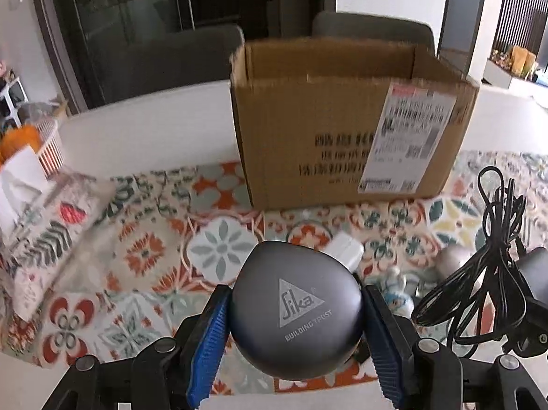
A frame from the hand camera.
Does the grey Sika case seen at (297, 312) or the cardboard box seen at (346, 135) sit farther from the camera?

The cardboard box

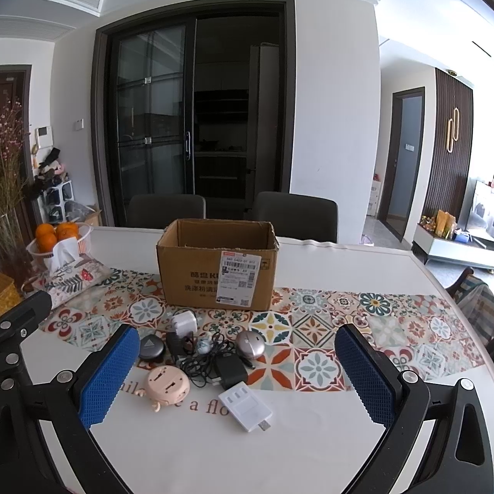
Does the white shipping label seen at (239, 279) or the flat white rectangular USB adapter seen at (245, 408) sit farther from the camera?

The white shipping label

